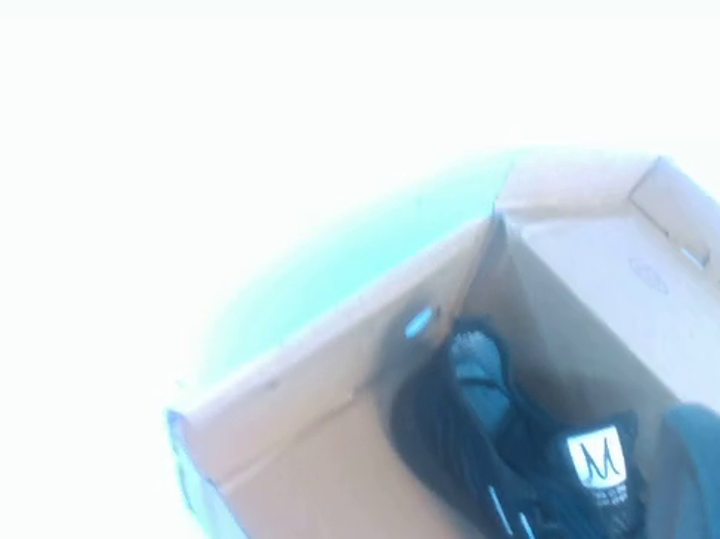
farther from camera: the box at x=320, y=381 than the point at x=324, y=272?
no
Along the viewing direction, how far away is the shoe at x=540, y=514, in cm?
46.1cm, roughly.
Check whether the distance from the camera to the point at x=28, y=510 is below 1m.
yes
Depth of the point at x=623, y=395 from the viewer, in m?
That's 0.479m.
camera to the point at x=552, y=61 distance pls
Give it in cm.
Somewhere near 76.6cm.
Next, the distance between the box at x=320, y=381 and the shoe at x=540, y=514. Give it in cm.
approx 14.0cm
